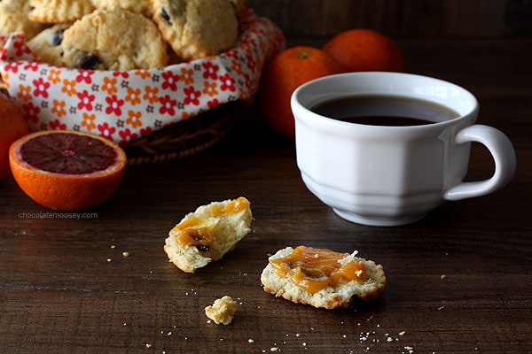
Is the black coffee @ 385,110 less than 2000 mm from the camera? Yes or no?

yes

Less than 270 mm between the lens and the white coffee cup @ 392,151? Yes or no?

no

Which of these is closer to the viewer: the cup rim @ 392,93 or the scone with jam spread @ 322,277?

Going with the scone with jam spread.

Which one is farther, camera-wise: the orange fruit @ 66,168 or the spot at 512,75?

It's the spot at 512,75.

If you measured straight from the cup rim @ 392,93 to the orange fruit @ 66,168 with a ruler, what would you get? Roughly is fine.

Roughly 182 mm.

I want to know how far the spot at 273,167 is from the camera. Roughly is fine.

I'd estimate 694 mm.

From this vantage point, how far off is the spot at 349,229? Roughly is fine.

Its depth is about 610 mm.

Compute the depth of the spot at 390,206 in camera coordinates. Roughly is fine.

I'd say 592 mm.

